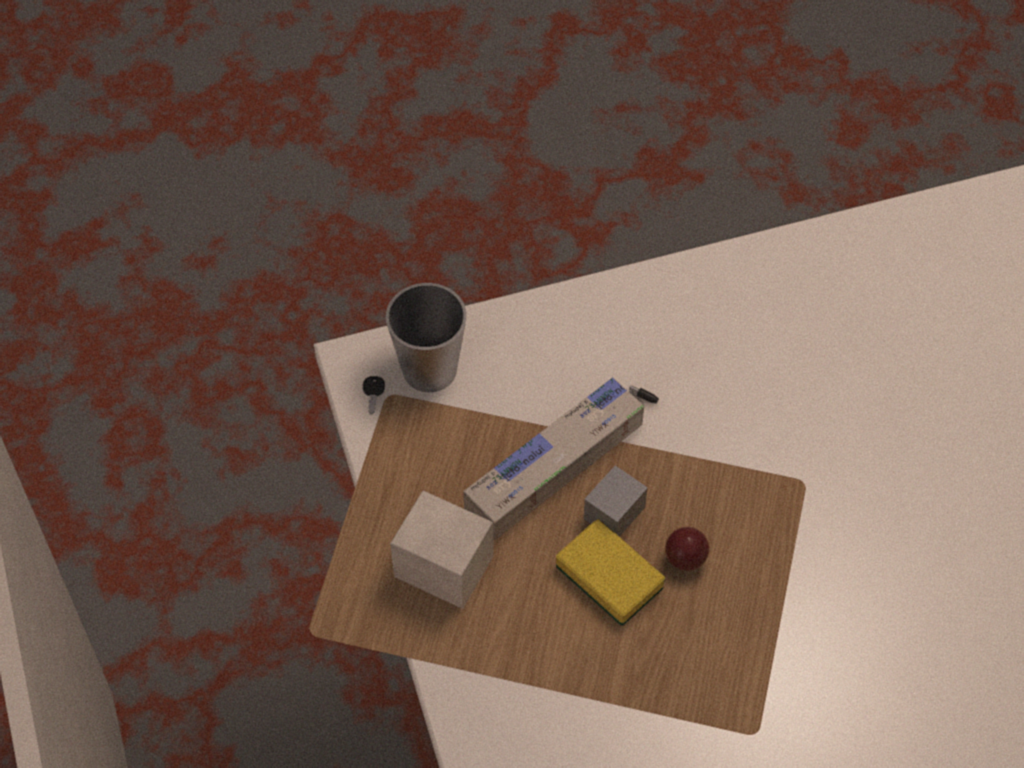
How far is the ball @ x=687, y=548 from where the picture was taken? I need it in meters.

1.88 m.

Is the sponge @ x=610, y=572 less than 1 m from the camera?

No.

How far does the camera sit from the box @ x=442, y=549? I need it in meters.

1.84 m.

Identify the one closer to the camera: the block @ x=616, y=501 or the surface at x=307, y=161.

The block @ x=616, y=501.

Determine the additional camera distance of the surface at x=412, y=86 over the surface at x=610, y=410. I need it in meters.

1.20 m.

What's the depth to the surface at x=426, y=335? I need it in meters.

2.03 m.

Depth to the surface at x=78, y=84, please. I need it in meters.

3.17 m.

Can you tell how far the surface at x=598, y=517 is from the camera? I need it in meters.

1.92 m.

